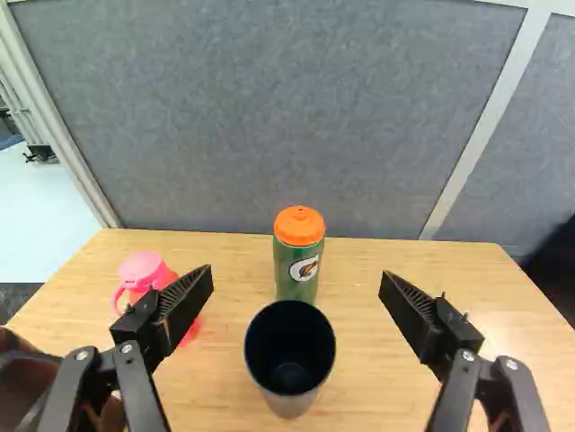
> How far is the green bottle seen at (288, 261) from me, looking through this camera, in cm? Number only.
29.4
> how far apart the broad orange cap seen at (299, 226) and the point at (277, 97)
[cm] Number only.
26.1
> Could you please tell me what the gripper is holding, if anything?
The gripper isn't holding anything; its fingers are open.
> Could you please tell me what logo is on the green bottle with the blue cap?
The green bottle's cap is actually orange, and its logo is an orange lightning bolt with a letter G.
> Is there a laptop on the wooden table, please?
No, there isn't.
